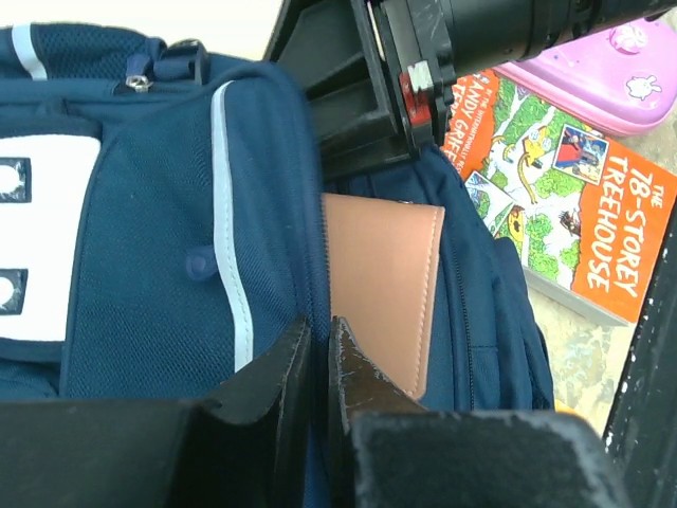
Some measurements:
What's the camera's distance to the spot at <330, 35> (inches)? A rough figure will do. Roughly 6 inches.
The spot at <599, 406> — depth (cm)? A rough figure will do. Roughly 31 centimeters.
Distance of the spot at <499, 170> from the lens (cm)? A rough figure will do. Roughly 29 centimeters.
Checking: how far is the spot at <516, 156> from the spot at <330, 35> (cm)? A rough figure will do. Roughly 20 centimeters.
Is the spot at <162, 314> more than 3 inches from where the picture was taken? Yes.
